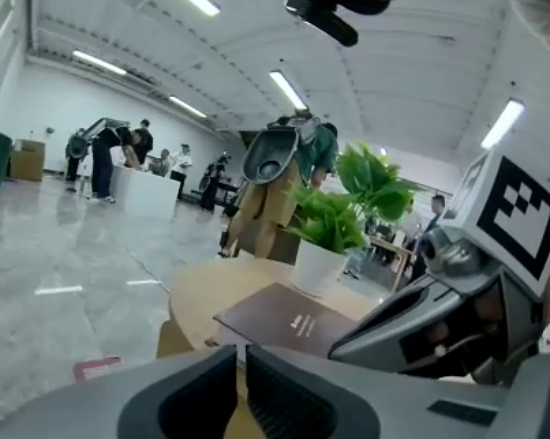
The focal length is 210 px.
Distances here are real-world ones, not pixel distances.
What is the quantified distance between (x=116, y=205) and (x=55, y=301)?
7.812ft

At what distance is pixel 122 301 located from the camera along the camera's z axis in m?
0.703

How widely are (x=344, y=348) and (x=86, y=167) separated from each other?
583.2 centimetres

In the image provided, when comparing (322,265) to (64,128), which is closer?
(322,265)

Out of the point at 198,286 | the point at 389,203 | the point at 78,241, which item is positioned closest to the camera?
the point at 198,286

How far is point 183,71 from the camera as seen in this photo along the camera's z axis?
11.795ft

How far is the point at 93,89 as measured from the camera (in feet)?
10.993

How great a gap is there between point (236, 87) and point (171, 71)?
57.75 inches

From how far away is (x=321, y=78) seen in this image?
3.045 metres

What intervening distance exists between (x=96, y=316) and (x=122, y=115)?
5.525 m

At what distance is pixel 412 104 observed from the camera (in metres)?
2.788

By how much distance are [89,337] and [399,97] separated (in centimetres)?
410.1

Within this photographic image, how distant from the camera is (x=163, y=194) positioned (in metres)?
2.648

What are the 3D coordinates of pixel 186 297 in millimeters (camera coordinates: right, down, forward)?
(-107, 95, 224)

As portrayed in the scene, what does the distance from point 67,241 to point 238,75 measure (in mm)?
3836

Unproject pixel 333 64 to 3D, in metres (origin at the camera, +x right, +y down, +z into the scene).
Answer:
(0.832, -2.082, 2.491)

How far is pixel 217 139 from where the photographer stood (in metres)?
5.628

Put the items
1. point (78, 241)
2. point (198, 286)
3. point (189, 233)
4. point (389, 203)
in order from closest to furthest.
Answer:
point (198, 286) < point (389, 203) < point (78, 241) < point (189, 233)

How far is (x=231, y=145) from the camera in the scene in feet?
17.998

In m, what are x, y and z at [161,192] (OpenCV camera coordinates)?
(-1.568, -0.405, 2.635)

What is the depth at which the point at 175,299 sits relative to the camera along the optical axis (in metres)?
0.214

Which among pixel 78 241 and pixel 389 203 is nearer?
pixel 389 203

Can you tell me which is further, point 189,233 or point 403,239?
point 403,239
